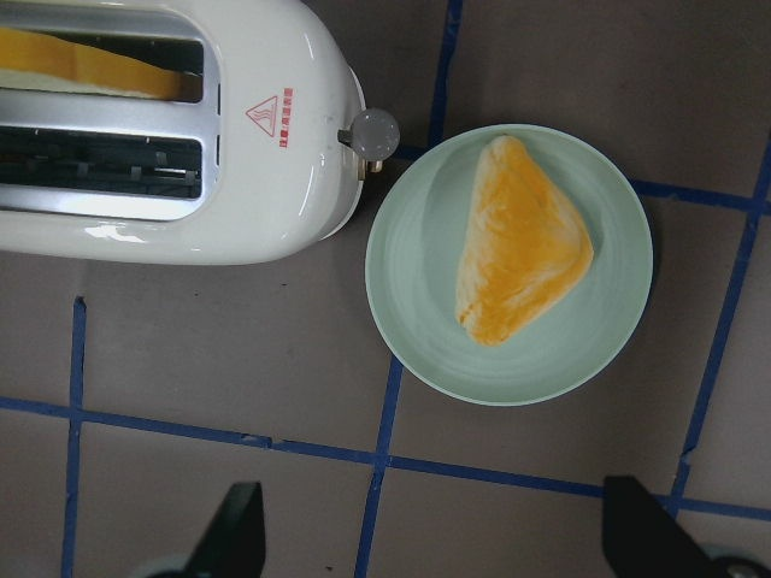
lateral correction for the knob at (375,130)	Left.
lateral correction for the toaster at (157,133)	Left.
depth of the toaster at (157,133)	251 mm.
remaining fingertip advance to the knob at (375,130)	114 mm.
